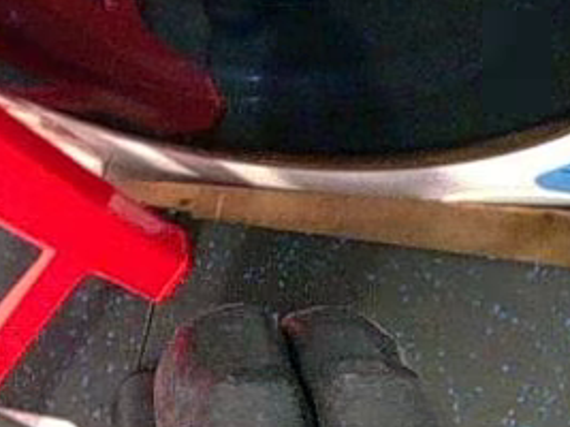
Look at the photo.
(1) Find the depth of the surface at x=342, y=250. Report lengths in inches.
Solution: 27.5 inches
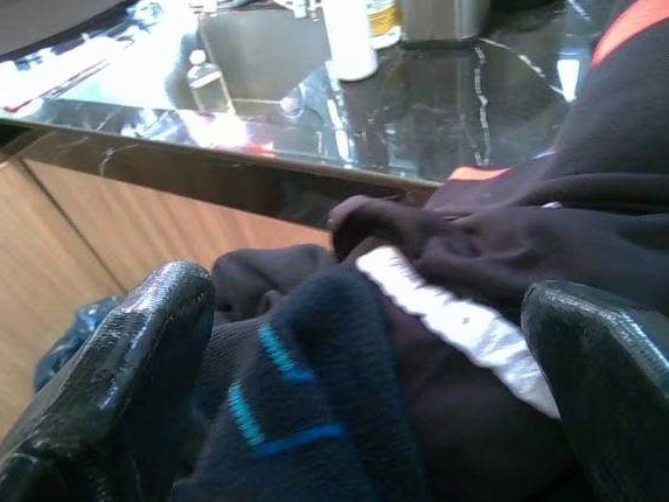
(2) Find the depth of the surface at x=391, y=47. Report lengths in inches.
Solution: 26.0 inches
